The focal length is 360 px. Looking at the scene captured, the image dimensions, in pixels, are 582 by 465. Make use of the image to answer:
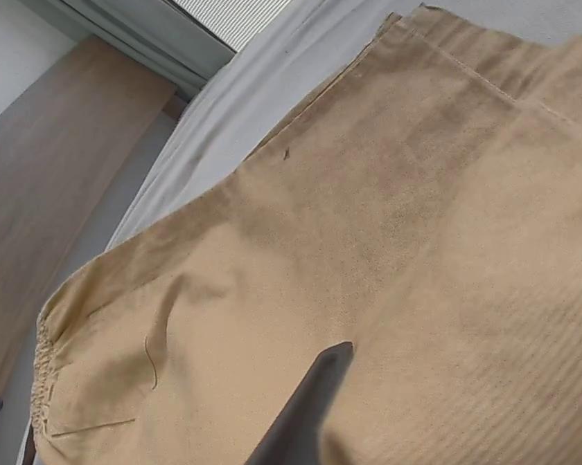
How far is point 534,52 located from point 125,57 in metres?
1.425

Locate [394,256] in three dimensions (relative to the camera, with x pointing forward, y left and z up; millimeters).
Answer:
(115, -34, -8)

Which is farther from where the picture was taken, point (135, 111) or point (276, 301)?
point (135, 111)

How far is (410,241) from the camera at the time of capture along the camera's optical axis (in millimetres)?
113

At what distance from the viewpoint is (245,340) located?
0.503ft

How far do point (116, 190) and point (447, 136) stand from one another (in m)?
1.086

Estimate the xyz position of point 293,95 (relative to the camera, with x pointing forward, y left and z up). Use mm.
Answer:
(325, 0, 129)

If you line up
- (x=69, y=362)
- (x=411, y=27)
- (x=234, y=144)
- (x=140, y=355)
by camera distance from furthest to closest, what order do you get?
(x=234, y=144)
(x=69, y=362)
(x=140, y=355)
(x=411, y=27)

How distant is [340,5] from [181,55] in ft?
3.141

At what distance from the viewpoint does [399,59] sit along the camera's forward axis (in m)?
0.161

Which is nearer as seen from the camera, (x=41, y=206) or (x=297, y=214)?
(x=297, y=214)

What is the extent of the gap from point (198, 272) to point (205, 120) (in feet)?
1.874

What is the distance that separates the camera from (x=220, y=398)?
146 mm

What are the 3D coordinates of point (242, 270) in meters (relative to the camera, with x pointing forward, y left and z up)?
(0.186, 0.025, -0.019)

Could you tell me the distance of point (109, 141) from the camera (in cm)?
106.8

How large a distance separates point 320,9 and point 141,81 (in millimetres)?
984

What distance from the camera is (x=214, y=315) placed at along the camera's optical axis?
0.182 m

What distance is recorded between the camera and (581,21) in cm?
9.0

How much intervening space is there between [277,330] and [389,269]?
5.3cm

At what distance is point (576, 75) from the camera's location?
3.31 inches

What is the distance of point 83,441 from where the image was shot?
0.217 m

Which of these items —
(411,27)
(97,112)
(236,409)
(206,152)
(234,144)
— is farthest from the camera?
(97,112)

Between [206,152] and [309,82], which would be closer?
[309,82]
